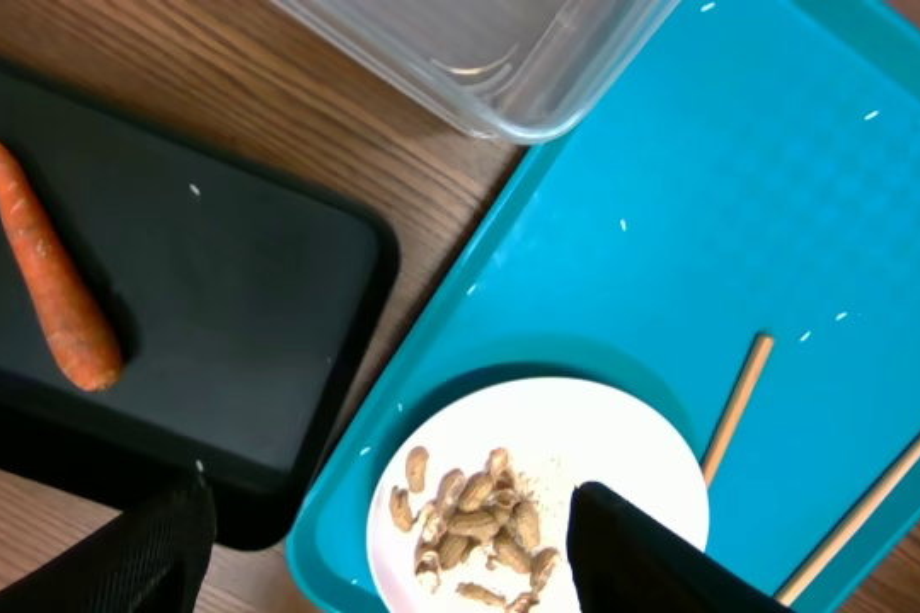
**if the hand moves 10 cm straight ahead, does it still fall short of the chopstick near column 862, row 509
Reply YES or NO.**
YES

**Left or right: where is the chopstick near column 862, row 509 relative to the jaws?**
right

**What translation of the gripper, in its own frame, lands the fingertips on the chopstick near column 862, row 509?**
27.4 cm to the right; 17.4 cm down; 16.5 cm forward

